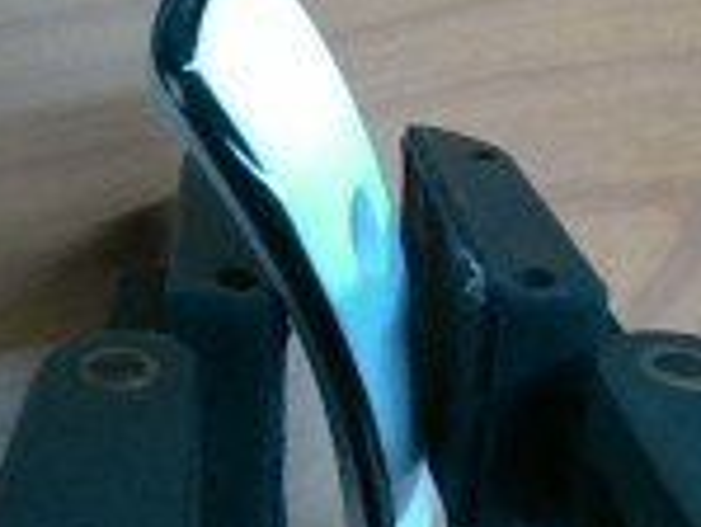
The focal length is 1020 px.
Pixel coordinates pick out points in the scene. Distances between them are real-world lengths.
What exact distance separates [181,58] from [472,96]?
0.267 feet

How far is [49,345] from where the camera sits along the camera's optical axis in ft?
0.35

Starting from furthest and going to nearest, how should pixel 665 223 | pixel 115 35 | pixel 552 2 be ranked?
pixel 665 223
pixel 552 2
pixel 115 35

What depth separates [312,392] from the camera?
11.6 centimetres

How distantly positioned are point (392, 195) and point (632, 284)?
56mm

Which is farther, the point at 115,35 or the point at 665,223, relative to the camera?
the point at 665,223

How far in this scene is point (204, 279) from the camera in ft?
0.27

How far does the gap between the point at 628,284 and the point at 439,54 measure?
53mm

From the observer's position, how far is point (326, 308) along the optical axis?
7.9cm

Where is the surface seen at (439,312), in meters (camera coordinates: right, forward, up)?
(0.007, 0.088, -0.004)

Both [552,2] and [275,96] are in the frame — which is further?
[552,2]

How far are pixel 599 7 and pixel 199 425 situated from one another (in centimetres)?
11.3

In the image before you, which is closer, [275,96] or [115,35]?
[275,96]

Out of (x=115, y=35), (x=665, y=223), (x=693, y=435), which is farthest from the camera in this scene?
(x=665, y=223)

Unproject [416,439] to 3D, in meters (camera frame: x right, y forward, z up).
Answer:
(0.006, 0.092, -0.015)

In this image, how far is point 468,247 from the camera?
85 millimetres

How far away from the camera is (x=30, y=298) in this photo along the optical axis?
104 millimetres

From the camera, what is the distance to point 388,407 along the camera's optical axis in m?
0.09

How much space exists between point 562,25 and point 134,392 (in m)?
0.10

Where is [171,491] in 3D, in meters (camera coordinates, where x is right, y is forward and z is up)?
(-0.011, 0.062, -0.014)

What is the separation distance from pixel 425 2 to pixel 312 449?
60mm

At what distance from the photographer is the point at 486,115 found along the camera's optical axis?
0.14 m

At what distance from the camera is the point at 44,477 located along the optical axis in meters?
0.06
